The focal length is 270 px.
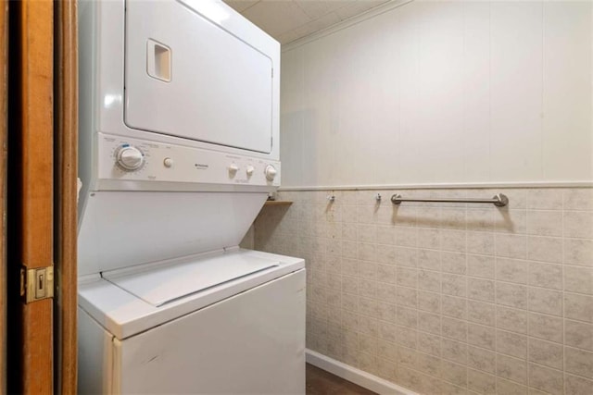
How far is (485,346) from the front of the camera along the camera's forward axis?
145 cm

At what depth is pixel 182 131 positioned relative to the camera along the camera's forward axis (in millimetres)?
1005

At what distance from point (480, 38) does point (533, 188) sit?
2.72 ft

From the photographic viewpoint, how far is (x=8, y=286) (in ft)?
1.83

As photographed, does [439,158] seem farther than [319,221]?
No

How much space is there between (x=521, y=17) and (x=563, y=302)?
138 centimetres

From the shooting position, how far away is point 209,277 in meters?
1.02

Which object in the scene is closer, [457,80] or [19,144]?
[19,144]

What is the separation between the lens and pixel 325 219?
80.1 inches

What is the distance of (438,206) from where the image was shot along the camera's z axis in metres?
1.58

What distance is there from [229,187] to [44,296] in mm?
741

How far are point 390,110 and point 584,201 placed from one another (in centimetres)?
103

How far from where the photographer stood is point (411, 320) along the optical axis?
1.68 metres

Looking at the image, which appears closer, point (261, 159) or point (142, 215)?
point (142, 215)

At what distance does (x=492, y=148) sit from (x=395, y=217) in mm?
631

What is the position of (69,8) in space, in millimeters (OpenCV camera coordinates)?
(-483, -402, 584)

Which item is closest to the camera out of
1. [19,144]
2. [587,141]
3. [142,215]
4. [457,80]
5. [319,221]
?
[19,144]

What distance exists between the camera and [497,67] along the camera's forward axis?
1413 millimetres

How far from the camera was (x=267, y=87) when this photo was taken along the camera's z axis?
1.37 meters

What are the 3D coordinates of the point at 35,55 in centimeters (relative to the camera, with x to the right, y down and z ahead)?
(-50, -27, 52)

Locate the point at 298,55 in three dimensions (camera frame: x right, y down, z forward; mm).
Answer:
(18, -1130, 2178)

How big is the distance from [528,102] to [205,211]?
1623mm

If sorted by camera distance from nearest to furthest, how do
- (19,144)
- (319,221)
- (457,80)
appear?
(19,144), (457,80), (319,221)
